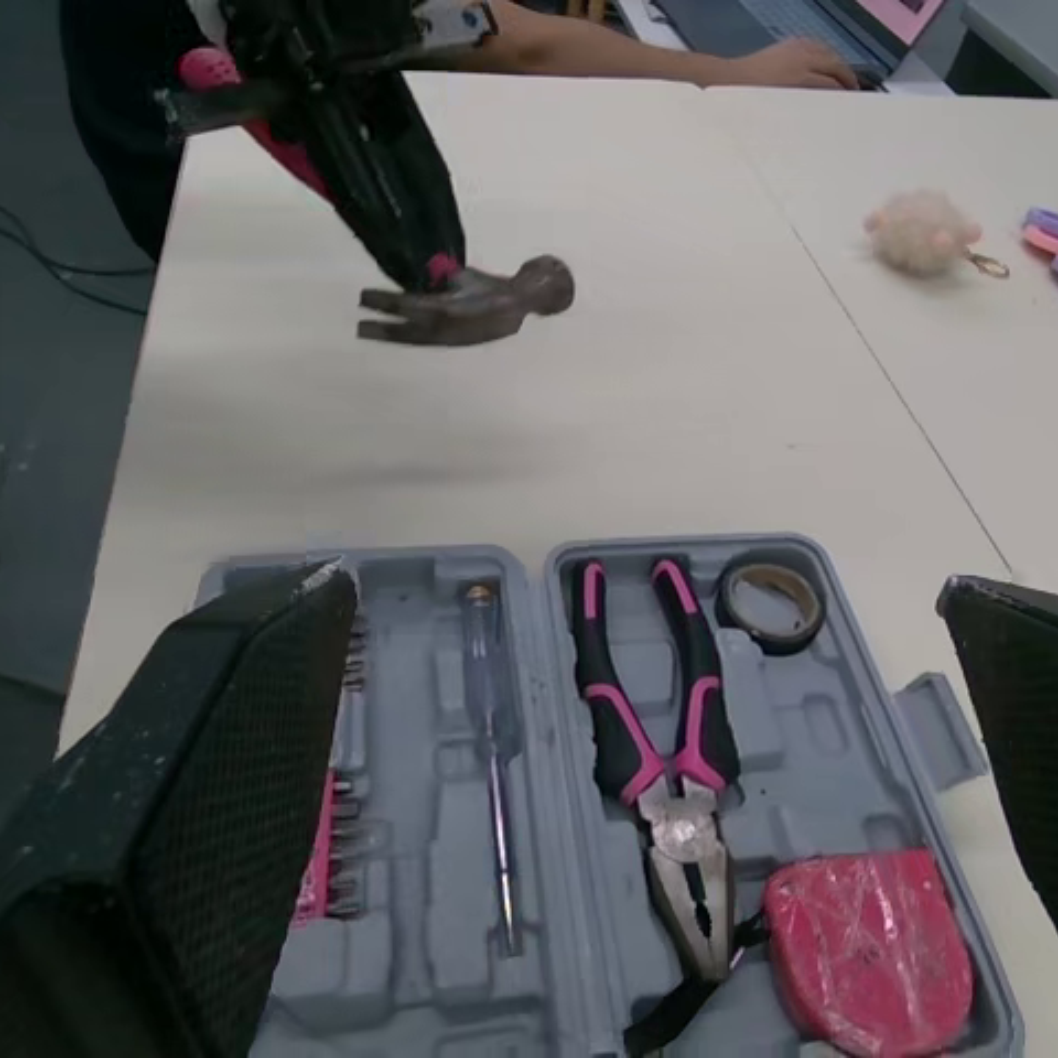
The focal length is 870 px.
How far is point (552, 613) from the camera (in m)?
0.322
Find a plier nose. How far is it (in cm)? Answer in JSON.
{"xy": [673, 792], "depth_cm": 29.1}
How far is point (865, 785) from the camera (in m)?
0.301
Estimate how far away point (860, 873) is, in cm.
26.9
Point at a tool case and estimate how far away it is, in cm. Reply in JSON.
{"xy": [845, 761], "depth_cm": 30.6}
